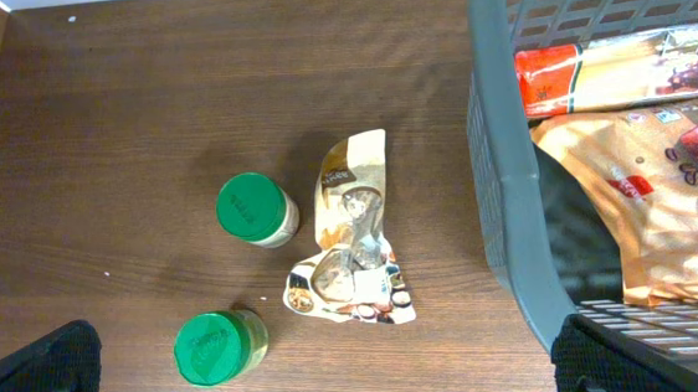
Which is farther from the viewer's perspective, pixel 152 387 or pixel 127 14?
pixel 127 14

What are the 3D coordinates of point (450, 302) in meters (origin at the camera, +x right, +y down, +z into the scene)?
(0.108, 0.113, 0.427)

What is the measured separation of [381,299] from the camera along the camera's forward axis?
16.46 inches

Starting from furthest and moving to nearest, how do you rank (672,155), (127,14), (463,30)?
1. (127,14)
2. (463,30)
3. (672,155)

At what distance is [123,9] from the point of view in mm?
592

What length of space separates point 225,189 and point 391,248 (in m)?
0.189

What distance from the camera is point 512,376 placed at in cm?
40.1

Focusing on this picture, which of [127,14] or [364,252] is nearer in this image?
[364,252]

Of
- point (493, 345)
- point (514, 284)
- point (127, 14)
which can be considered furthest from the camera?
point (127, 14)

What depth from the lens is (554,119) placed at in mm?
397

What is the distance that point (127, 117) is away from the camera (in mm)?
545

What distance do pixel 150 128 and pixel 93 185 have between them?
105 mm

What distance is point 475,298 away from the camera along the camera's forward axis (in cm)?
42.4

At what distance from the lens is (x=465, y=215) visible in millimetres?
447

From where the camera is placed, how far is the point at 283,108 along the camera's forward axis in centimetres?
51.3

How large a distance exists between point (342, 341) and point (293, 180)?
193mm

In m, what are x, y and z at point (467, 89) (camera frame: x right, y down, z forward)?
(0.142, -0.127, 0.484)

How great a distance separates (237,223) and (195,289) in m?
0.132

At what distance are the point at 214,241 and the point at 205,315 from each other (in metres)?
0.126

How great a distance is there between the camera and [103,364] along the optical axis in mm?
463

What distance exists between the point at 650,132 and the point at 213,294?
470mm

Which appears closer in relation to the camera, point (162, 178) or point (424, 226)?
point (424, 226)

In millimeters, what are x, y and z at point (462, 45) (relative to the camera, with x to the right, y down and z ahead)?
(140, -186, 499)
